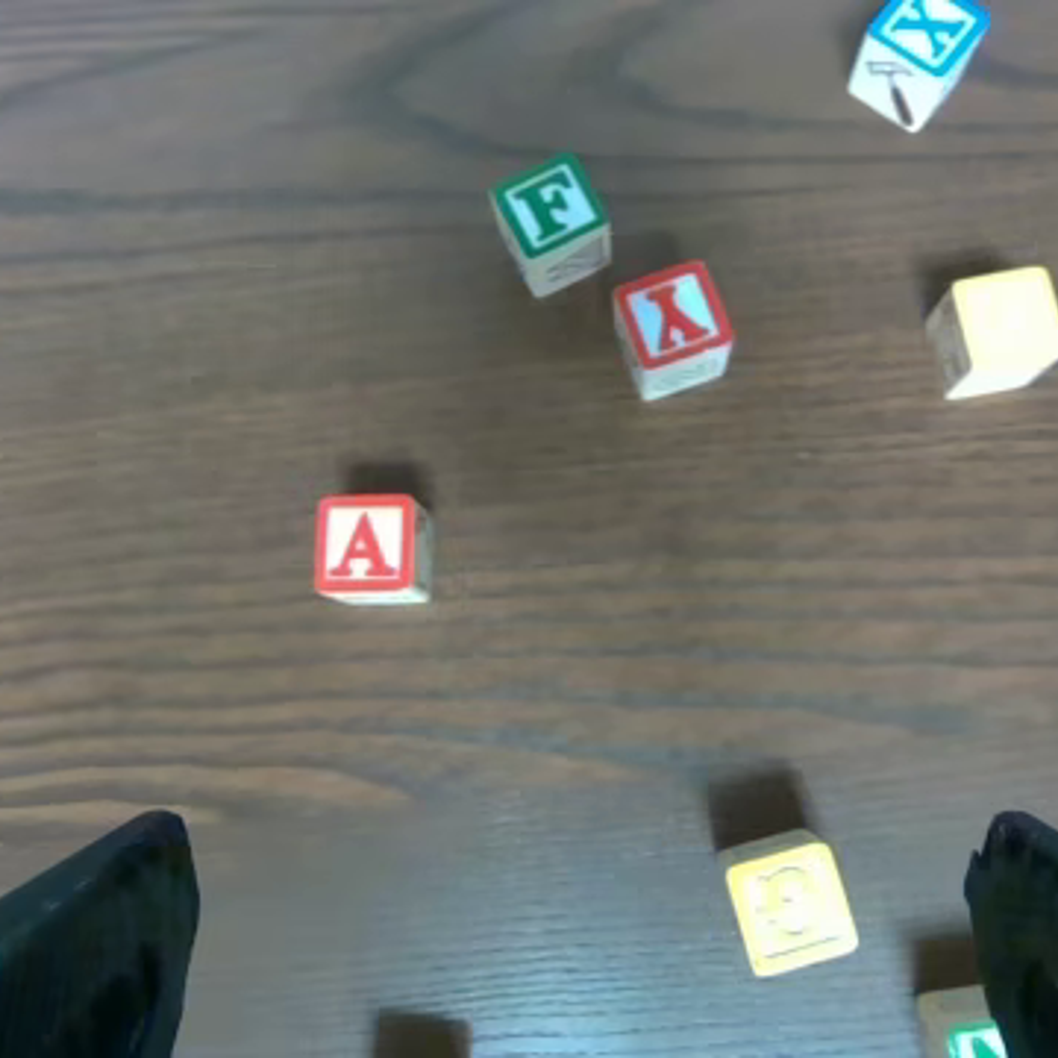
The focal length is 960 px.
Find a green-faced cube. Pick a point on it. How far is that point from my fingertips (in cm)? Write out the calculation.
Where the fingertips would meet: pixel (563, 868), depth ≈ 9.5 cm
Green-faced cube: pixel (551, 216), depth ≈ 30.6 cm
Forward = object depth - fingertip depth = 30.6 - 9.5 = 21.1 cm
Right of the fingertips ≈ -0.6 cm
Down from the fingertips ≈ -13.5 cm
Straight-line distance = √(forward² + right² + down²) = √(21.1² + (-0.6)² + (-13.5)²) = 25.1 cm
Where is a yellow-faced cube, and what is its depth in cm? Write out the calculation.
Pixel: (780, 868)
Edge pixels: (771, 840), (808, 964)
Size in pixels = √((808 - 771)² + (964 - 840)²) = 129 px
Actual size ≈ 3.4 cm
Distance from the camera = focal length · actual size / size in pixels = 960 · 3.4 / 129 = 25.3 cm
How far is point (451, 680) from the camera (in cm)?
31.2
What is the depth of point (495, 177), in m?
0.344
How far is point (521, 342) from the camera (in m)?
0.332
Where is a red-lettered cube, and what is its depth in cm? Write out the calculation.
Pixel: (374, 559)
Edge pixels: (315, 549), (430, 549)
Size in pixels = 430 - 315 = 115 px
Actual size ≈ 3.4 cm
Distance from the camera = focal length · actual size / size in pixels = 960 · 3.4 / 115 = 28.4 cm
